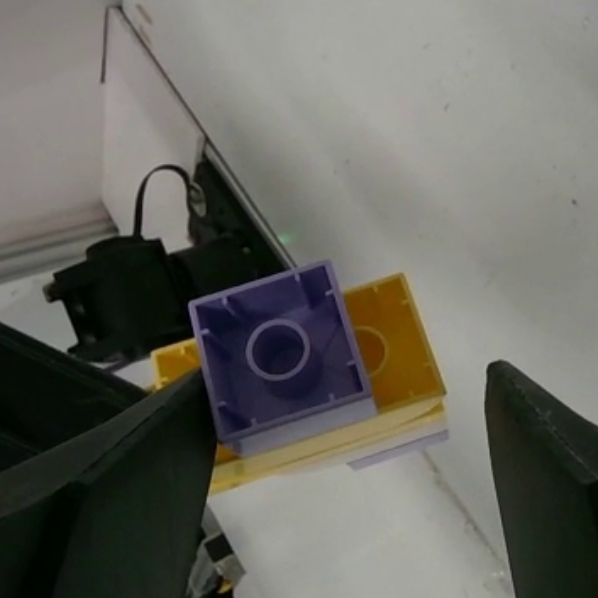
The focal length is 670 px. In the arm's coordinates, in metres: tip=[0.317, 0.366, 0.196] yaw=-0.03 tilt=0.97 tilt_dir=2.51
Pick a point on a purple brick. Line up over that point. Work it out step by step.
Purple brick: at (283, 371)
Spot straight below the gripper: (352, 377)
Error right in the image ≈ -0.008 m
Error up in the image ≈ 0.003 m
Image right, in the arm's axes = (cos(yaw), sin(yaw)) = (cos(-0.03), sin(-0.03)) = (1.000, -0.030)
Image up, in the arm's axes = (-sin(yaw), cos(yaw)) = (0.030, 1.000)
Move = error right * image right + error up * image up = -0.008 * (1.000, -0.030) + 0.003 * (0.030, 1.000) = (-0.008, 0.003) m
Goal = tip + move = (0.317, 0.366) + (-0.008, 0.003) = (0.309, 0.369) m
Length of the move = sqrt((-0.008)^2 + 0.003^2) = 0.009 m
Lined up before the move (within 0.02 m)? 0.009 < 0.02, so yes
